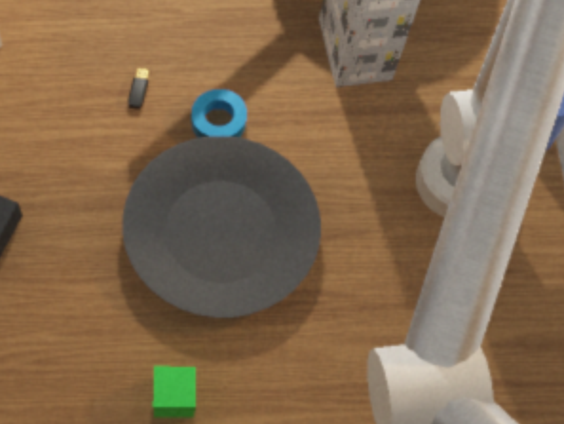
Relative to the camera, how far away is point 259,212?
3.451 ft

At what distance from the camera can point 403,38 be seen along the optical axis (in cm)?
106.5

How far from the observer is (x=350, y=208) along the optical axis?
42.01 inches

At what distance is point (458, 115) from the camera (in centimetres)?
95.1

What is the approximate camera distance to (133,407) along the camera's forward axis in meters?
0.959

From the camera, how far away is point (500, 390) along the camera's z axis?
1000mm

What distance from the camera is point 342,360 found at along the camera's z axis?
998 millimetres
